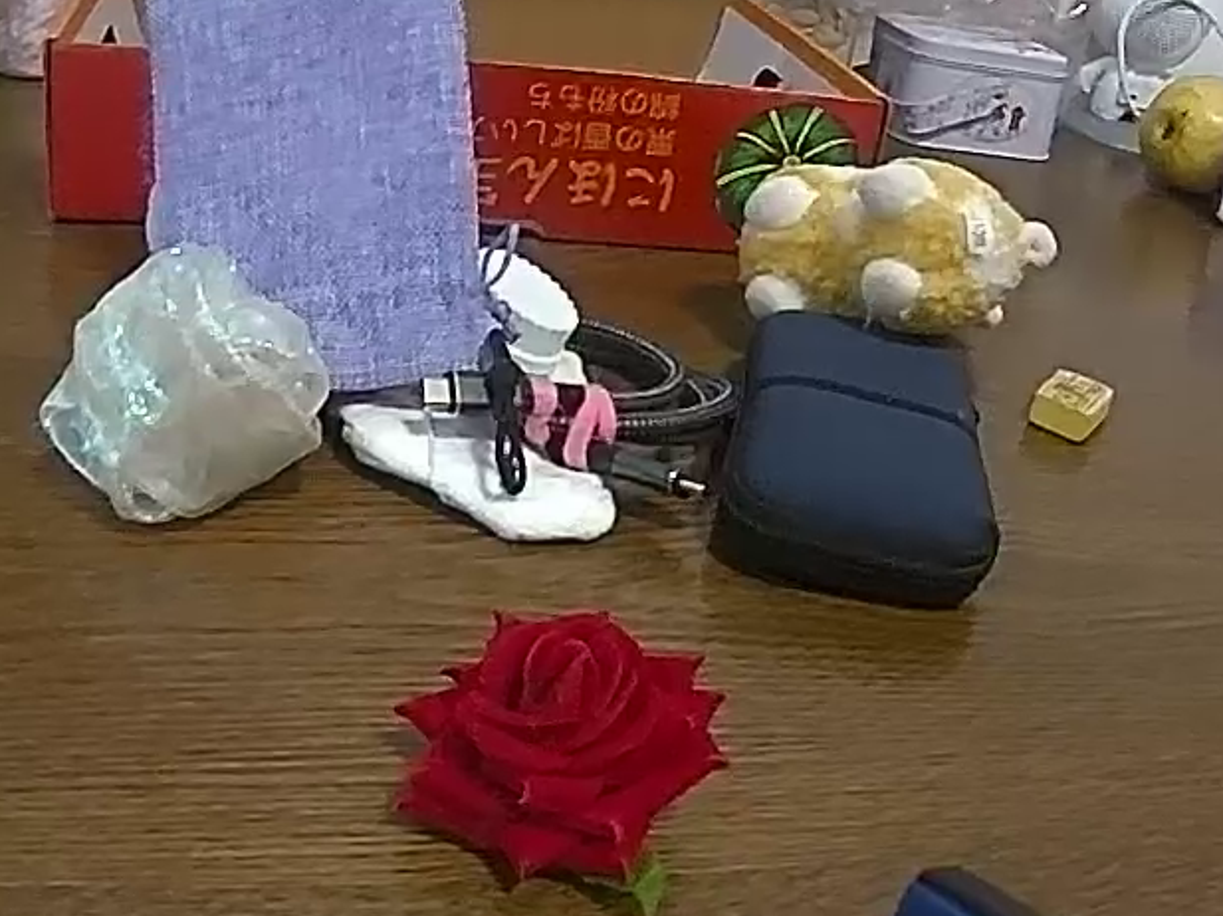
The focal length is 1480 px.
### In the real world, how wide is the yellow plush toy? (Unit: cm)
5.2 centimetres.

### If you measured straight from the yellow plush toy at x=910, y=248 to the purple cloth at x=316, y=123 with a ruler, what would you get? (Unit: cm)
17.9 centimetres.

